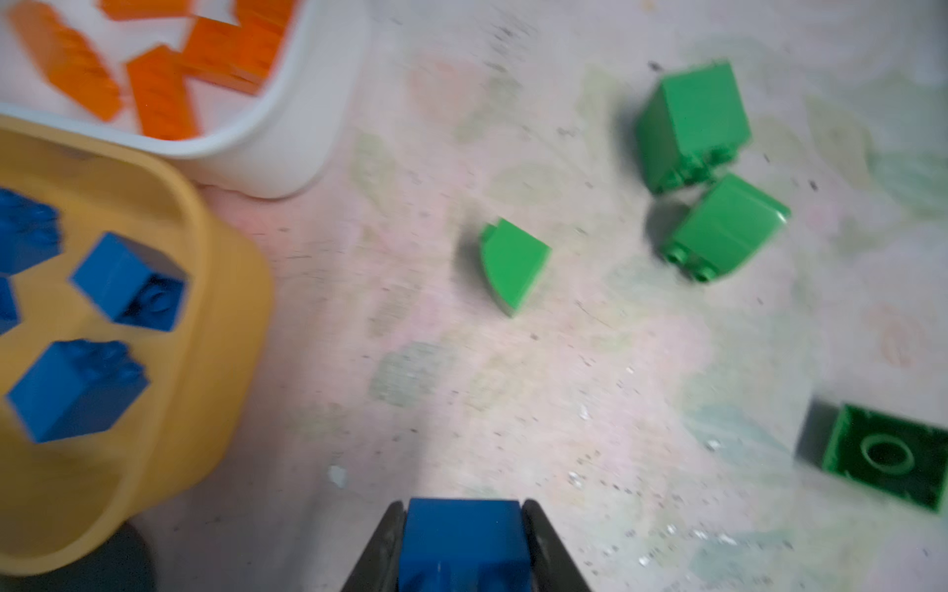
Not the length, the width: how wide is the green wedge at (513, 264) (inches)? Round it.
1 inch

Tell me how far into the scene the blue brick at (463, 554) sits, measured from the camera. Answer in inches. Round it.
3 inches

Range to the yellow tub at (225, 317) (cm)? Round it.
15 centimetres

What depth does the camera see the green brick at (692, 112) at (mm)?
152 millimetres

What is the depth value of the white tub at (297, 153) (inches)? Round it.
7 inches

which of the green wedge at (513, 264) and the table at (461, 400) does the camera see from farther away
the table

